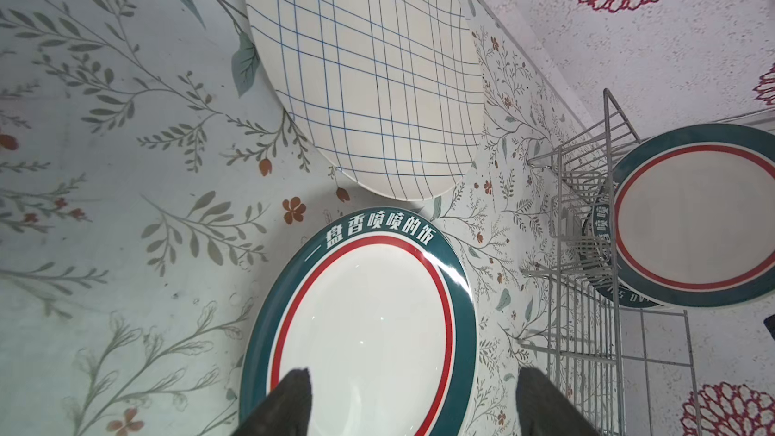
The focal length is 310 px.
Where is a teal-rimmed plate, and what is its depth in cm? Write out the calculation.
Location: (722, 197)
Edges: (721, 124), (723, 306)
Span in pixels = sqrt((723 - 721)**2 + (306 - 124)**2) = 182 px
Physical span ~ 18.3 cm
Depth = focal length * physical span / span in pixels = 310 * 18.3 / 182 = 31.2 cm
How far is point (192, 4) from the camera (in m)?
0.18
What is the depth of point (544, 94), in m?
0.51
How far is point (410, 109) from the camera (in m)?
0.28
